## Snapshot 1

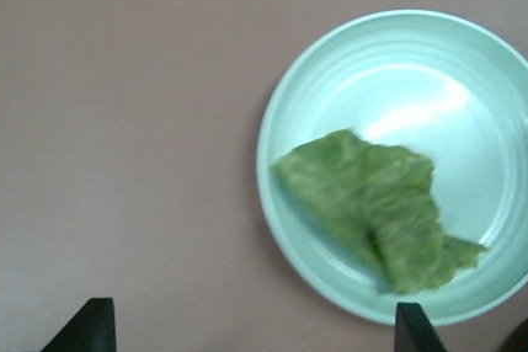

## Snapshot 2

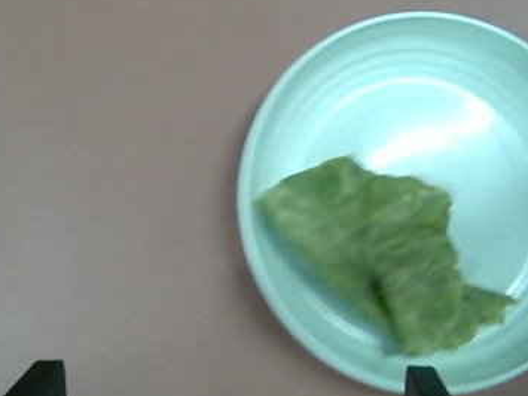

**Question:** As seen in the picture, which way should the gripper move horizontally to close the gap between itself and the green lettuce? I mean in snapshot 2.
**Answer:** right

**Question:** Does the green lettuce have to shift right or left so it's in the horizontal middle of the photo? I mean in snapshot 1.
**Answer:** left

